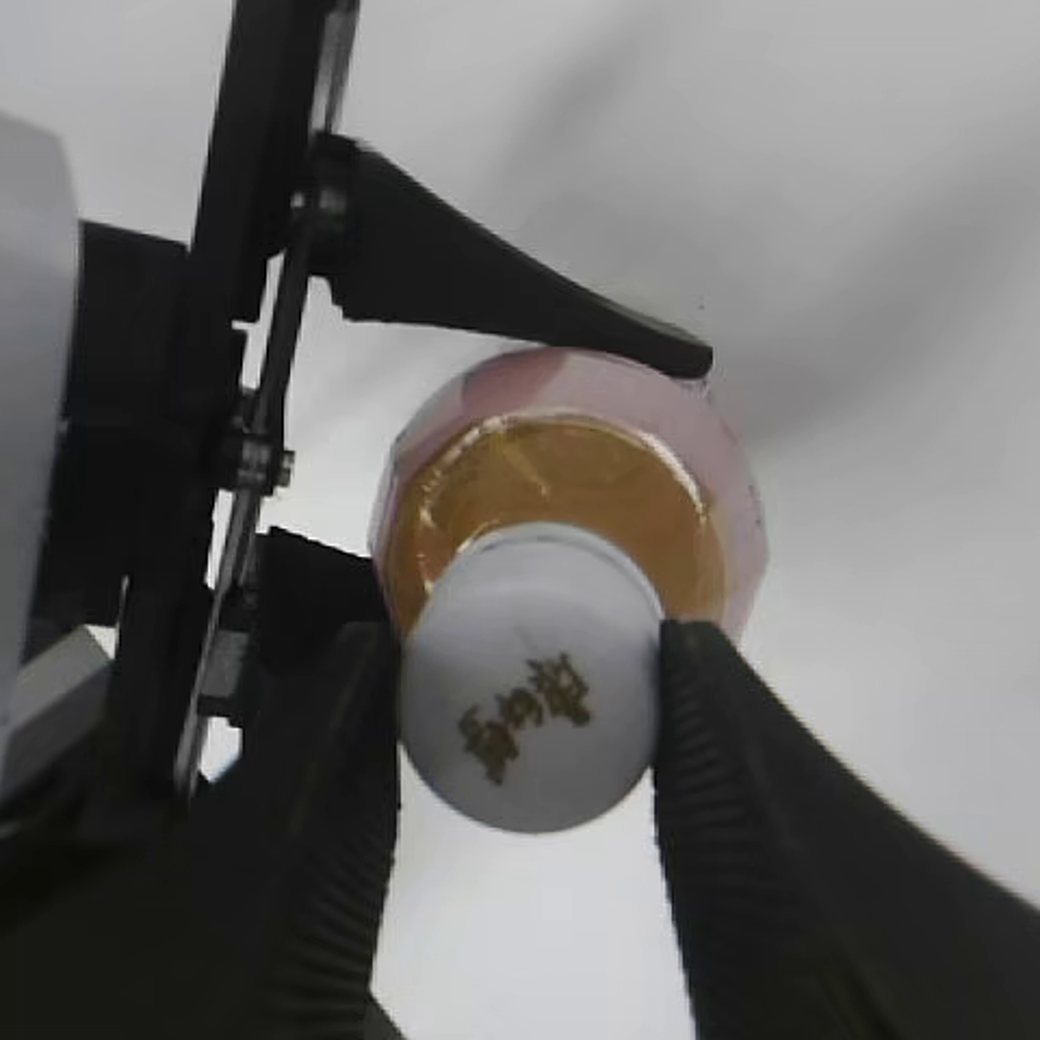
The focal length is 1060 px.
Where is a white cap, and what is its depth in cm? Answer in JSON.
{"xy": [529, 655], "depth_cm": 11.9}
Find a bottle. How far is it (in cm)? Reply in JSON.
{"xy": [568, 499], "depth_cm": 16.2}
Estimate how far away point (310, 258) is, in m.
0.184
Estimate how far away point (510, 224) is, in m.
0.321
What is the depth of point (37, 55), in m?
0.350
